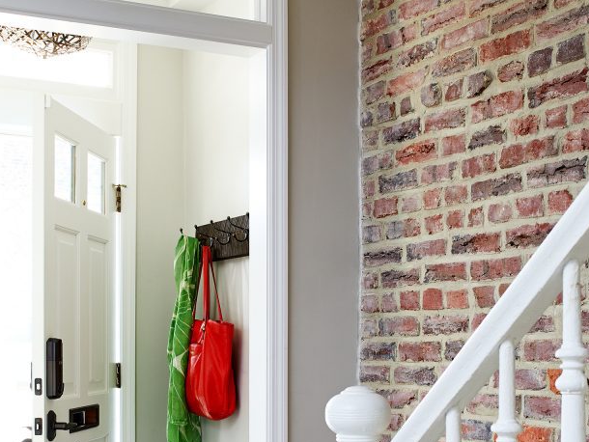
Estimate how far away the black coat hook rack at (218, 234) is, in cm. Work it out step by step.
Edges: (195, 237), (249, 237)
True size ≈ 21.9 cm
Apparent size = 249 - 195 = 54 px
Focal length ≈ 970 px
Depth = focal length * true size / apparent size = 970 * 21.9 / 54 = 393.4 cm
